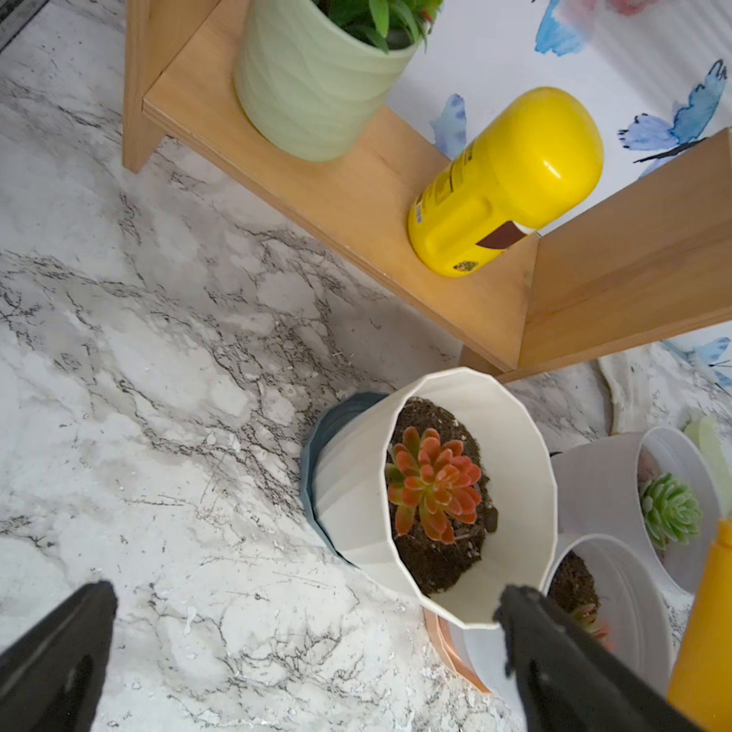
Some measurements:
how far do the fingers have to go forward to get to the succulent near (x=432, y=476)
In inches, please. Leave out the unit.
5.3

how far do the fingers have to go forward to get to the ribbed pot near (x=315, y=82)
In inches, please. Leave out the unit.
8.8

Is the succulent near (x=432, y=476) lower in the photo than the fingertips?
no

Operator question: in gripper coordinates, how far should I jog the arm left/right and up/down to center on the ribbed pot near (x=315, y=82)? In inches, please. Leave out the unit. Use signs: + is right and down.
[0.2, -4.8]

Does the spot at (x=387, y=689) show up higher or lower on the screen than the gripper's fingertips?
lower

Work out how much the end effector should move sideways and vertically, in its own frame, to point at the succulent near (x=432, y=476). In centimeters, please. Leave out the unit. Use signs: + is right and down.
[7.7, 7.8]

